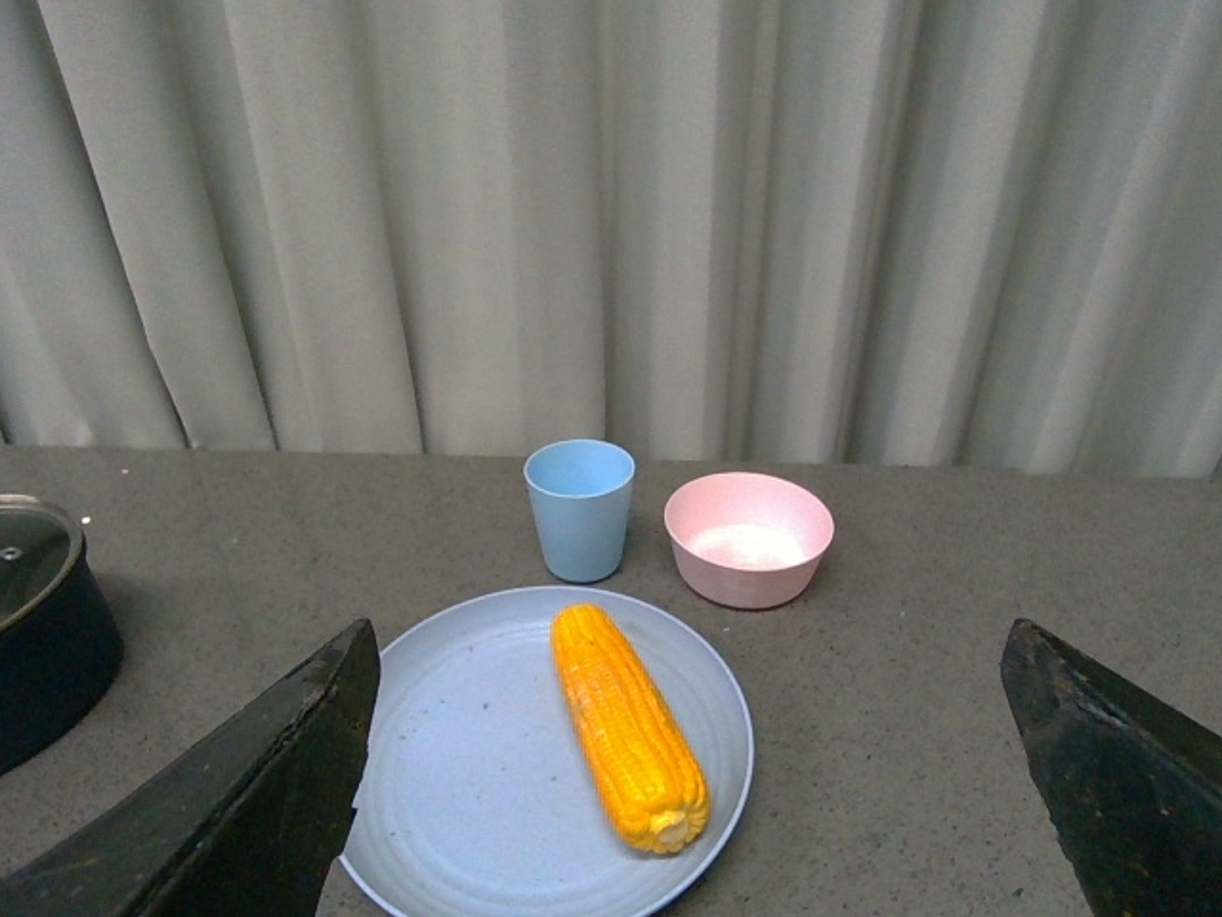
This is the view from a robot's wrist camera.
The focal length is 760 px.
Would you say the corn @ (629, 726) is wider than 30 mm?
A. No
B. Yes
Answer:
B
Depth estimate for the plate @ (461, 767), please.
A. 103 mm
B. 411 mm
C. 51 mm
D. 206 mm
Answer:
B
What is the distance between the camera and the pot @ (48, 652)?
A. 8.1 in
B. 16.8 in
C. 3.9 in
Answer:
B
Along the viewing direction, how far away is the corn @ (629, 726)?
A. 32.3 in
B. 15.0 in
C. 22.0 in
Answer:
B
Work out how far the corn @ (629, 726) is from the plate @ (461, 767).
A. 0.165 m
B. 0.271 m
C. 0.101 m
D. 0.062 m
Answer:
C
